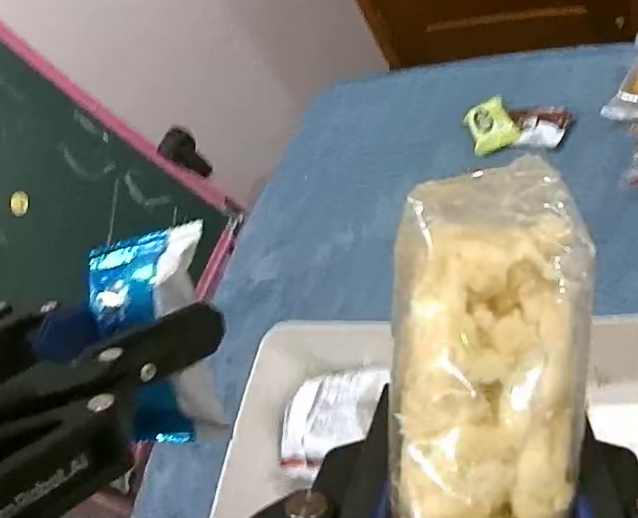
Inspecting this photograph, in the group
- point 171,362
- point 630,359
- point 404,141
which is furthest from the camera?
point 404,141

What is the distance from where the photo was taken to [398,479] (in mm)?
88

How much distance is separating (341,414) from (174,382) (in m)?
0.23

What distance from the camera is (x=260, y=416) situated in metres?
0.42

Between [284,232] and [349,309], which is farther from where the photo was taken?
[284,232]

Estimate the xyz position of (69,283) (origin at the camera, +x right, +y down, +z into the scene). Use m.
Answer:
(-0.386, 0.036, 0.786)

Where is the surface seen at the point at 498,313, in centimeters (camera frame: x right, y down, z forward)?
(2.8, 0.9, 8.3)

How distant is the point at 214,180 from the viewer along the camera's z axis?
1321 millimetres

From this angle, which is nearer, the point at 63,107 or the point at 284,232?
the point at 284,232

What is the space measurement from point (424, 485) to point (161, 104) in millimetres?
1213

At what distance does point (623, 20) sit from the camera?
1315 mm

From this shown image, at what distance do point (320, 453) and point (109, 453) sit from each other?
0.27 m

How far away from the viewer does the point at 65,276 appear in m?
0.78

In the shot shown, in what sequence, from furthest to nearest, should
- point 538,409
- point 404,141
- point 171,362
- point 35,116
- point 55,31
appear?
1. point 55,31
2. point 35,116
3. point 404,141
4. point 171,362
5. point 538,409

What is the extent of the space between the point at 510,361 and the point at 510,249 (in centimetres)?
1.8

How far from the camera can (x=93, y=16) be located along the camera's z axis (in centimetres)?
99.9

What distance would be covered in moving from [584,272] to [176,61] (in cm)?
125.0

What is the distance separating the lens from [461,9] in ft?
5.13

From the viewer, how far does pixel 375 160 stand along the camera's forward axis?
0.63m

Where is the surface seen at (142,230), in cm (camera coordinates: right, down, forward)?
(-28.7, -4.3, 85.9)

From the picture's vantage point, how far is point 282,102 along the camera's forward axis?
1483mm

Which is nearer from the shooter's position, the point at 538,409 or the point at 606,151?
the point at 538,409

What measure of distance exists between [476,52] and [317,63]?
53.0 centimetres
